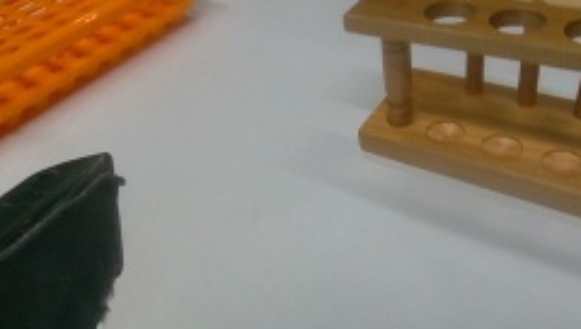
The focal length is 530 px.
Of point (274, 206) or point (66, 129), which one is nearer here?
point (274, 206)

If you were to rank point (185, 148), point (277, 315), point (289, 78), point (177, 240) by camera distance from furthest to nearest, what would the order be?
point (289, 78), point (185, 148), point (177, 240), point (277, 315)

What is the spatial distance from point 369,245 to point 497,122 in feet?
0.315

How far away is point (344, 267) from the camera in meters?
0.242

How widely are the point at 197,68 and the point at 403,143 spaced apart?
0.193 meters

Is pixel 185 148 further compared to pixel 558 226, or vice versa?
pixel 185 148

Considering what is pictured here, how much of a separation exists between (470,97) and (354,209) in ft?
0.308

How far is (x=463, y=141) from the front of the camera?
0.265 metres

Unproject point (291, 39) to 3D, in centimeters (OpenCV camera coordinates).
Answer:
(0.2, -9.7, 40.7)

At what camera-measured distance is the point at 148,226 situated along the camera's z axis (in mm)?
288

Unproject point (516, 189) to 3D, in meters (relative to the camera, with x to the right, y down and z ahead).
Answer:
(0.109, 0.012, 0.247)

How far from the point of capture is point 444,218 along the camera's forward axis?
0.821 feet

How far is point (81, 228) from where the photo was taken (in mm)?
74

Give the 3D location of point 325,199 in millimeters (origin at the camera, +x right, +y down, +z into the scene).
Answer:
(19, 18, 276)

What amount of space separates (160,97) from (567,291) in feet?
0.938

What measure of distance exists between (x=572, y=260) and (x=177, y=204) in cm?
19.9

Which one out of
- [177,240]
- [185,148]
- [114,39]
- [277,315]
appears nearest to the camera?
[277,315]

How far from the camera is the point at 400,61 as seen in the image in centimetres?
25.5

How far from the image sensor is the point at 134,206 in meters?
0.302

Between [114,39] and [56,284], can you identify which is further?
[114,39]

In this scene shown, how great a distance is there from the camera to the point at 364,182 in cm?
27.9

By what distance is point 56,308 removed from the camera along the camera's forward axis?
0.231 ft

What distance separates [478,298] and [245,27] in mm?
301
